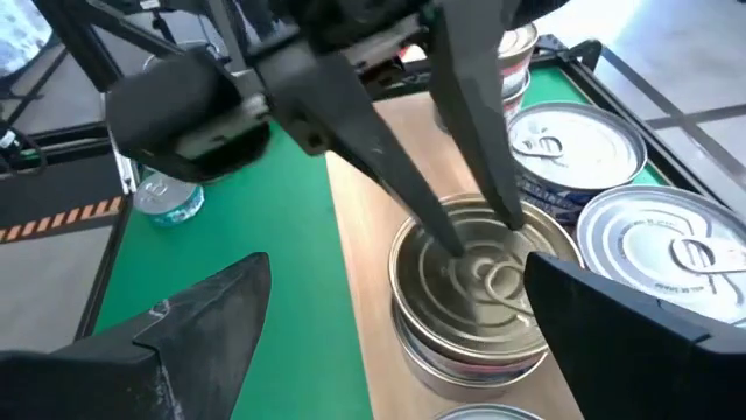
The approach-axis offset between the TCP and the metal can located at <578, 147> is 153 mm.
